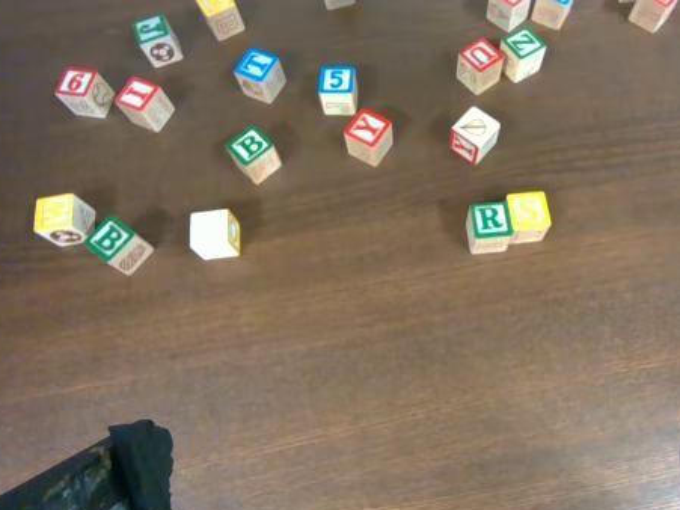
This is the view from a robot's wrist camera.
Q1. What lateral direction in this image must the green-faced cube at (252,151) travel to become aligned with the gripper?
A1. right

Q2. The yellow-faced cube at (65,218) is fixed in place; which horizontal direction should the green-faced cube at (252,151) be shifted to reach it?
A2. left

